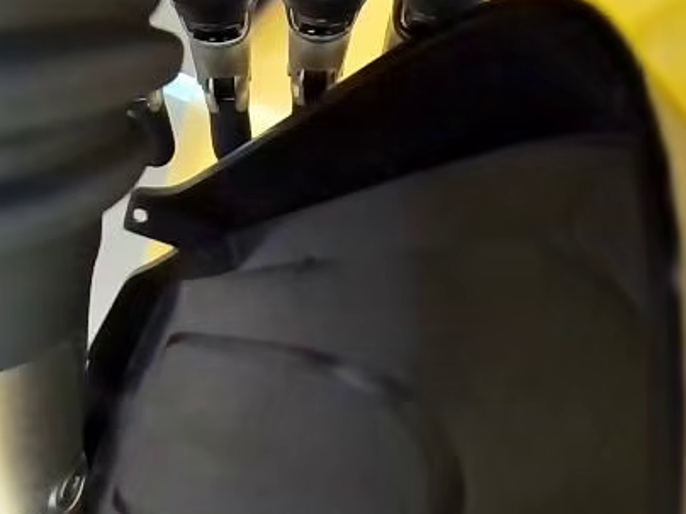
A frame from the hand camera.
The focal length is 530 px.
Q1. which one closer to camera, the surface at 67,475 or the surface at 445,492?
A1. the surface at 67,475

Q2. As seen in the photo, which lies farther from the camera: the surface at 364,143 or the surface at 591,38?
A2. the surface at 364,143

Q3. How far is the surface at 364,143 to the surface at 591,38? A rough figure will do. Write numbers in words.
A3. five centimetres

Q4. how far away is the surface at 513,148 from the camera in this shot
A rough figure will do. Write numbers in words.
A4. thirteen centimetres

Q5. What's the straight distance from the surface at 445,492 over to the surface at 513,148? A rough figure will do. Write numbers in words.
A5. eight centimetres

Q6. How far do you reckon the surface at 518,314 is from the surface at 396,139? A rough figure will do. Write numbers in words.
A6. five centimetres

